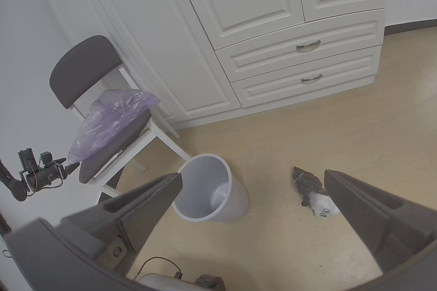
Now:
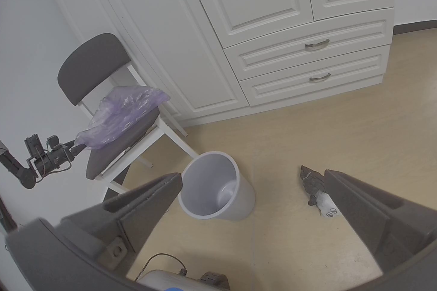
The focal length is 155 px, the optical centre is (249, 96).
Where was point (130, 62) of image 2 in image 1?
[121, 64]
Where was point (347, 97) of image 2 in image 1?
[339, 98]
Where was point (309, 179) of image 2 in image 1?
[301, 180]
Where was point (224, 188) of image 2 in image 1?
[218, 191]
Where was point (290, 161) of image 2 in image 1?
[283, 162]
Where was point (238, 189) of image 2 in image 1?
[230, 191]
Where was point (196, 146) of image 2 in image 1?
[189, 149]
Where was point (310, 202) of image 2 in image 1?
[303, 203]
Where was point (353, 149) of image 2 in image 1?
[345, 149]
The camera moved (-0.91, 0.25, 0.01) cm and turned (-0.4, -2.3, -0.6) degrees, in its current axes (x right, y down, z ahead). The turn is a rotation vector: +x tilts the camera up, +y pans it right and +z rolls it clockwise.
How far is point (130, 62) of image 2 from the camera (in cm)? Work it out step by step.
Same point in image 1: (121, 64)
Lens distortion: too large to triangulate
Depth by eye ≈ 65.7 cm
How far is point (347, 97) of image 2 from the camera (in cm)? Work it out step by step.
Same point in image 1: (339, 98)
Lens distortion: too large to triangulate
Depth by eye ≈ 77.4 cm
